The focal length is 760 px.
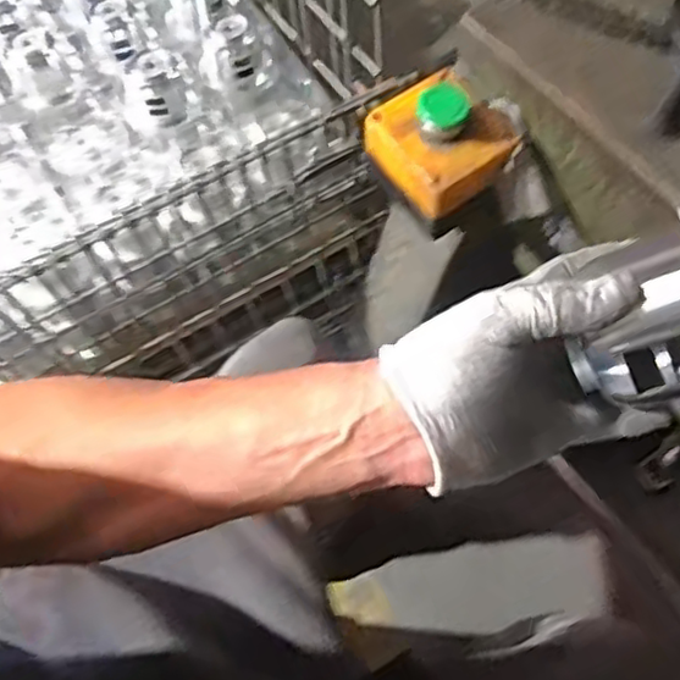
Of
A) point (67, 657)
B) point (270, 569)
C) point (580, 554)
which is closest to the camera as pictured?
point (67, 657)

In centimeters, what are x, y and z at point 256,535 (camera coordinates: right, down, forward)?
(-5.4, 13.1, 54.5)

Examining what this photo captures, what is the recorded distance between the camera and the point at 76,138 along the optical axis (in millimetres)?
957

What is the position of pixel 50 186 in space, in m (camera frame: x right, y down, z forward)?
(-0.339, -0.185, 0.930)

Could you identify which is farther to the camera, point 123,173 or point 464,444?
point 123,173

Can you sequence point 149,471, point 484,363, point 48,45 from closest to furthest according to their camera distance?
point 484,363
point 149,471
point 48,45

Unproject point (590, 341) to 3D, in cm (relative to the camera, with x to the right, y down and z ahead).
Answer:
(11.4, 0.0, 33.8)

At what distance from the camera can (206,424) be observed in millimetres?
355

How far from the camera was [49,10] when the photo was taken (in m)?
1.02

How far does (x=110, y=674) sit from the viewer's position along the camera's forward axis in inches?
18.89

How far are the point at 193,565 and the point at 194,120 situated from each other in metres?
0.60

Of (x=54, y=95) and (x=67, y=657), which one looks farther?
(x=54, y=95)

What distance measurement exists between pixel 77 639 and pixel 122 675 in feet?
0.11

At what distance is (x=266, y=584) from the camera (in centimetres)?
53.0

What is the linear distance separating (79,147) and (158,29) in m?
0.22

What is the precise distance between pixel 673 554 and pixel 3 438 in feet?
2.92

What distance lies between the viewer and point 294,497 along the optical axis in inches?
13.81

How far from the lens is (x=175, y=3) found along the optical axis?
3.238 ft

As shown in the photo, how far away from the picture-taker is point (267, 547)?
541mm

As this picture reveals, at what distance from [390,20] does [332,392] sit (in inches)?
55.54

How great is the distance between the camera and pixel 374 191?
38.89 inches

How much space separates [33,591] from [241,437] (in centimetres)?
23.3

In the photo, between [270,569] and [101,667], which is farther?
[270,569]
